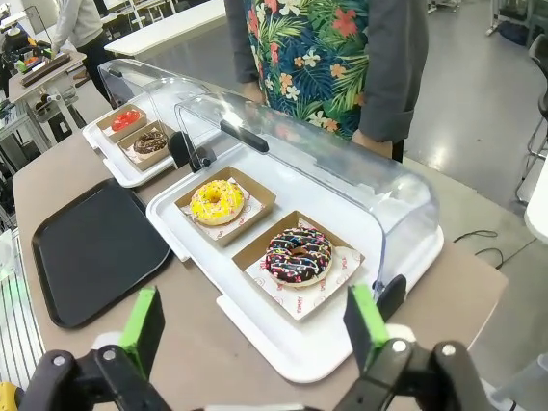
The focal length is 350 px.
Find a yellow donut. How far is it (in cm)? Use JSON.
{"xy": [217, 203], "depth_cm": 59.9}
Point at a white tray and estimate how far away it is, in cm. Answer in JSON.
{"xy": [304, 348], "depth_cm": 39.8}
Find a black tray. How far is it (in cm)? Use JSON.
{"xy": [97, 249], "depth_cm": 63.6}
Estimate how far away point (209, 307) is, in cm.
48.6
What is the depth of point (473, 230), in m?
1.294
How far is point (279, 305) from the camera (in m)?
0.454
